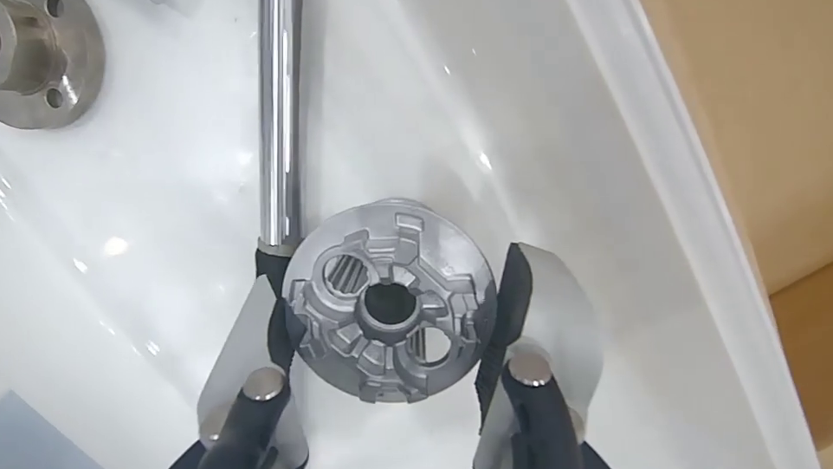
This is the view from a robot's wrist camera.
Query: Before I pick it up, is the round cast hub wider than 110mm? Answer yes or no.
Result: No
Query: In terms of distance to the camera, which is greater: the round cast hub or the steel rod? Use a full sentence.
Result: Of the round cast hub and the steel rod, the camera is farther from the steel rod.
